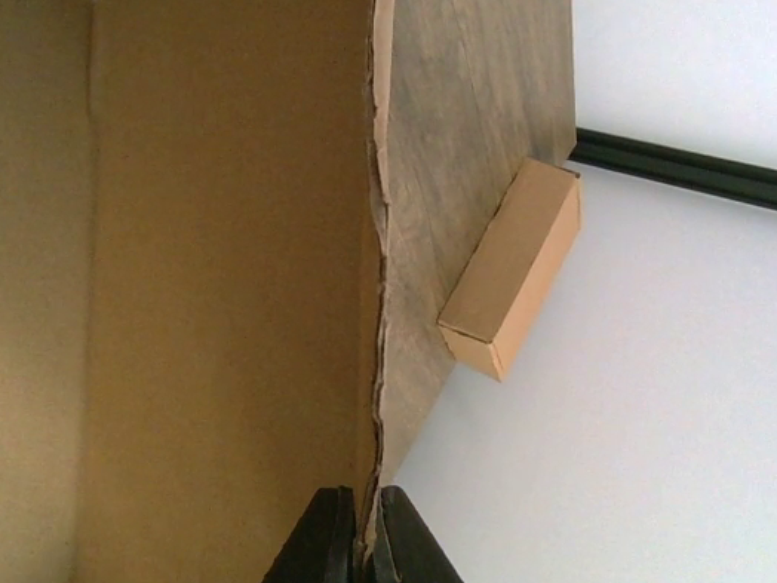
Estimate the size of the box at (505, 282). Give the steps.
Real size ≈ 19.6 cm
Endpoints: (463, 363), (564, 171)
Apparent size = √((564 − 463)² + (363 − 171)²) = 217 px
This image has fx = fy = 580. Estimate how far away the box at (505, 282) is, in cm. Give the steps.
Depth = focal length × real size / apparent size = 580 × 19.6 / 217 = 52.4 cm
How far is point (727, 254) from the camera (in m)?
0.599
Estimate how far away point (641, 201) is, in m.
0.656
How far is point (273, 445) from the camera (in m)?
0.125
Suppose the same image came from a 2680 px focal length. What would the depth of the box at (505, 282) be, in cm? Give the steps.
Depth = focal length × real size / apparent size = 2680 × 19.6 / 217 = 242.1 cm
